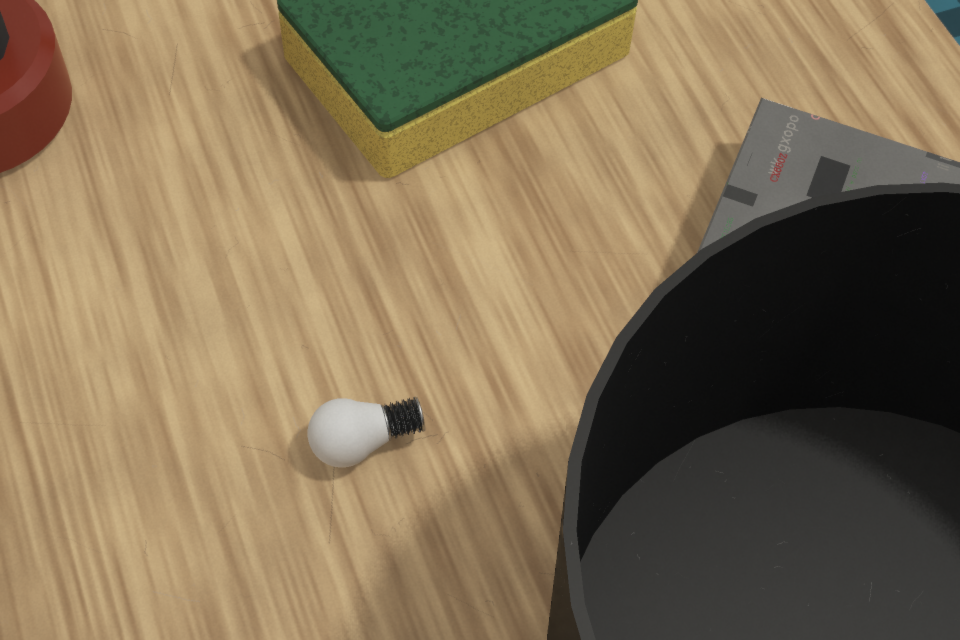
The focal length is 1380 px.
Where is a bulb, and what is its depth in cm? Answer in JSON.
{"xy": [360, 428], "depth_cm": 42.3}
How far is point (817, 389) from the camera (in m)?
0.438
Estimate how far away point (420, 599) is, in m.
0.414
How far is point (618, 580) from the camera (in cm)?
41.5
